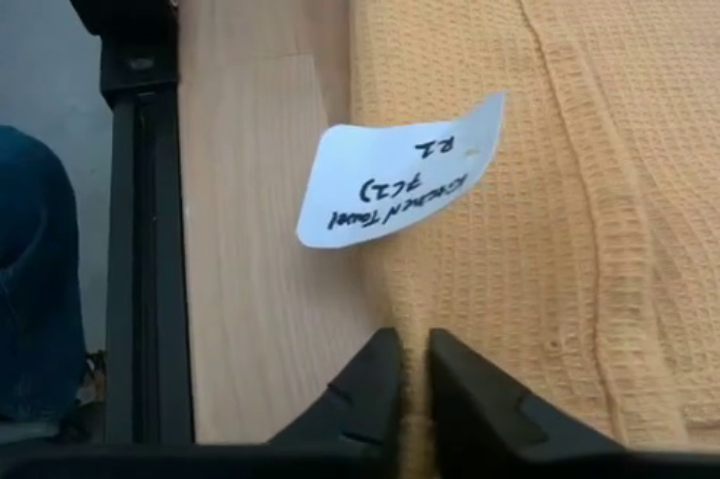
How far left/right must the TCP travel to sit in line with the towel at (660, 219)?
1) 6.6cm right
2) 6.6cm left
1) 6.6cm right
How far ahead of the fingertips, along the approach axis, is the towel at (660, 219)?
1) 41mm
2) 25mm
2) 25mm
